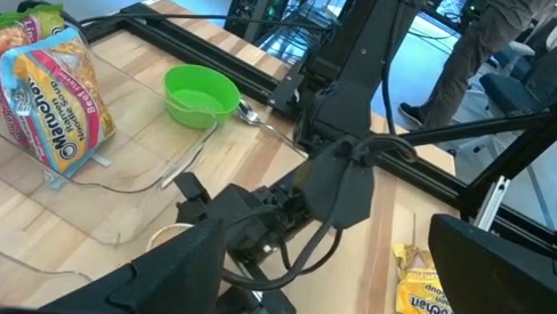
Depth-wise, pixel (291, 53) or pixel (90, 223): which comes first?
[1] pixel (291, 53)
[2] pixel (90, 223)
[2]

Estimate how far from the lens pixel (497, 172) is.
[1] 103.2cm
[2] 62.3cm
[2]

What's the as-the-crow-flies distance from pixel (78, 206) to pixel (291, 53)?
[1] 800.9cm
[2] 224.2cm
[3] 423.8cm
[2]

What's the distance from my viewpoint to pixel (78, 206)?
[1] 73.8cm
[2] 24.0cm
[3] 42.1cm
[3]

What's the camera depth reading for pixel (398, 13)?
[1] 60.2cm
[2] 36.0cm
[2]

Tell me the distance from the viewpoint to pixel (511, 310).
[1] 6.9cm
[2] 29.5cm
[3] 14.3cm
[4] 61.0cm
[1]

How far back from the lens is pixel (187, 56)?
[1] 38.0cm
[2] 20.8cm
[3] 11.4cm
[4] 69.4cm
[4]

